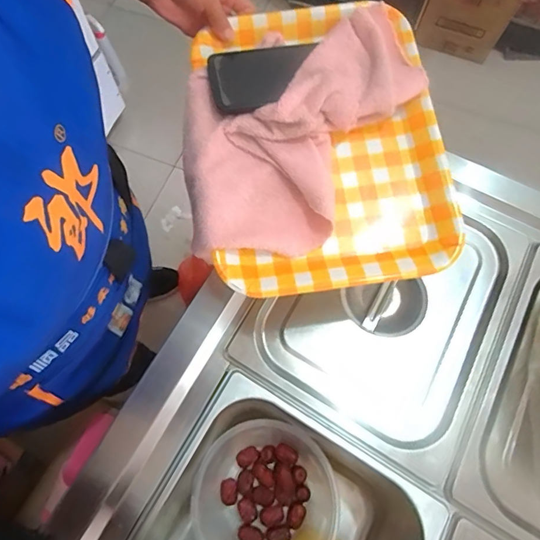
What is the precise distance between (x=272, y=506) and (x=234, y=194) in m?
0.407

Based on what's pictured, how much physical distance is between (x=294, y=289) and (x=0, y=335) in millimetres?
257

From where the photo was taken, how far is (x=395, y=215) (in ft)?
1.529

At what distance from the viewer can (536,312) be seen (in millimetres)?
560

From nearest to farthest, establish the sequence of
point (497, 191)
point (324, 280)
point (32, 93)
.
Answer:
point (32, 93) → point (324, 280) → point (497, 191)

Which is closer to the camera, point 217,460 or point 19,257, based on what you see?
point 19,257

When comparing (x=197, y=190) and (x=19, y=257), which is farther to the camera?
(x=197, y=190)

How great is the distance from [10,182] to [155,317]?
3.874ft

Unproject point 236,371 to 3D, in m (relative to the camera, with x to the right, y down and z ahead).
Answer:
(-0.039, 0.112, 0.527)

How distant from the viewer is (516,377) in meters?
0.551

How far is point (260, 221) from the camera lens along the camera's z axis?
0.444 metres

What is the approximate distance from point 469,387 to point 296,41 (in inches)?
17.21

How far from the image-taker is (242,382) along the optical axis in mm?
527

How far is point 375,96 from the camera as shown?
43.5 centimetres

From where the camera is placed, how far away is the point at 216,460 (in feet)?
2.018

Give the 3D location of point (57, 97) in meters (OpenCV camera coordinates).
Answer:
(-0.122, -0.099, 0.241)

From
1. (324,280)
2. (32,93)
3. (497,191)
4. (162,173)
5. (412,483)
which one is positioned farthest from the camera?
(162,173)

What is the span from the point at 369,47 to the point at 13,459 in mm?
966

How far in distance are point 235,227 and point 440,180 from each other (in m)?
0.218

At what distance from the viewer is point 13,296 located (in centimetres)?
23.8

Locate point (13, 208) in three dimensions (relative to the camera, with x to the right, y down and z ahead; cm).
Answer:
(-13.6, -3.3, 22.9)

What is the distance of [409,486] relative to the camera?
1.604ft

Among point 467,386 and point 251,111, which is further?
point 467,386
